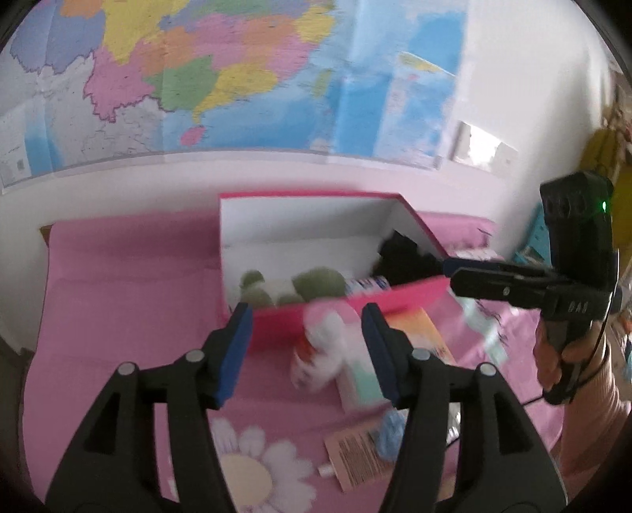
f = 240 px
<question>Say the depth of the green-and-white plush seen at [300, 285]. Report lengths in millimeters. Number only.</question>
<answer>251</answer>
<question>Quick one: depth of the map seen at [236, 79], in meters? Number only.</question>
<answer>0.240</answer>
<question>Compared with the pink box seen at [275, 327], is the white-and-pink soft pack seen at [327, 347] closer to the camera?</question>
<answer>Yes</answer>
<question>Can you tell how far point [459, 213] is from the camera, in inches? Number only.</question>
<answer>19.6</answer>
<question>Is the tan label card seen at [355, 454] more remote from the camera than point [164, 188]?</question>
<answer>No</answer>
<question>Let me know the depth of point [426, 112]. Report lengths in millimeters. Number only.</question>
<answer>322</answer>
